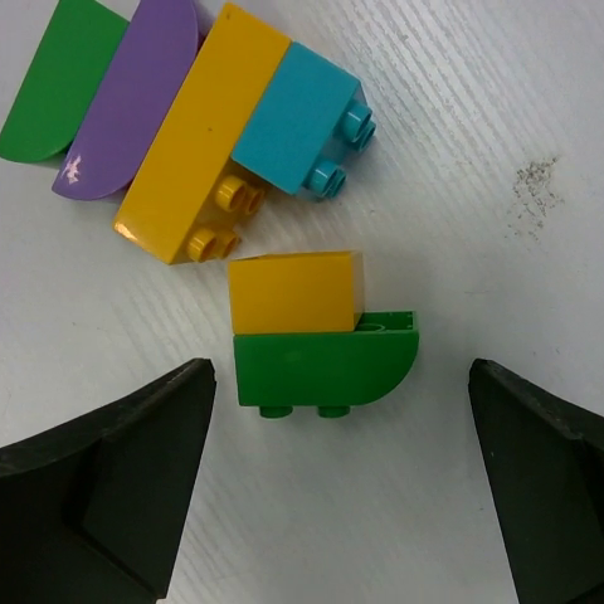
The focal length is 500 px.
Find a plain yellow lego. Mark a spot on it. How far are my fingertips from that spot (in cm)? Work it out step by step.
Where the fingertips would meet: at (339, 369), depth ≈ 14.9 cm
Plain yellow lego: at (188, 195), depth ≈ 12.4 cm
Ahead = object depth - fingertip depth = 12.4 - 14.9 = -2.5 cm
Right of the fingertips ≈ -3.8 cm
Down from the fingertips ≈ -4.7 cm
Total distance = √(ahead² + right² + down²) = √((-2.5)² + (-3.8)² + (-4.7)²) = 6.5 cm
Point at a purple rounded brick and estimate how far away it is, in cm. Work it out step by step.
Pixel: (157, 50)
Edge pixels: (100, 84), (163, 116)
Size in the image = √((163 - 100)² + (116 - 84)²) = 71 px
True size ≈ 1.8 cm
Depth = focal length × true size / size in the image = 500 × 1.8 / 71 = 12.7 cm
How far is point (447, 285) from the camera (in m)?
0.149
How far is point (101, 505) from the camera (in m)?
0.084
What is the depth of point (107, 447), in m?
0.087
